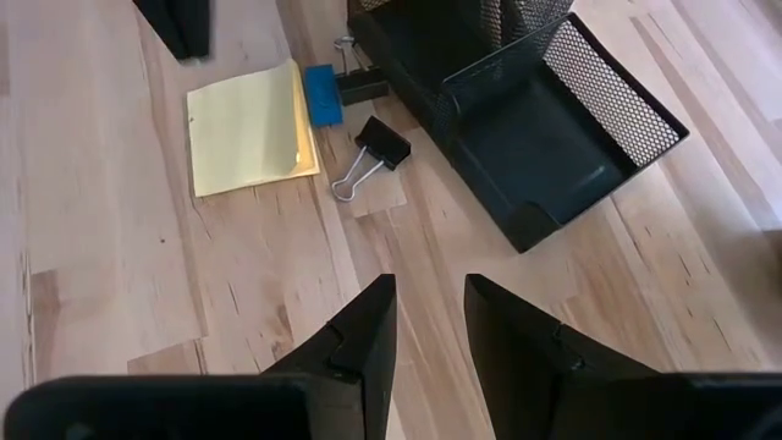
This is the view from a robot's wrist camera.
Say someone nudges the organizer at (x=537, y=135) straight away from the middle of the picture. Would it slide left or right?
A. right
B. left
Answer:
A.
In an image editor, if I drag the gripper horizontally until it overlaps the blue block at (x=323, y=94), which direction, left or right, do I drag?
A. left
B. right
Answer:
A.
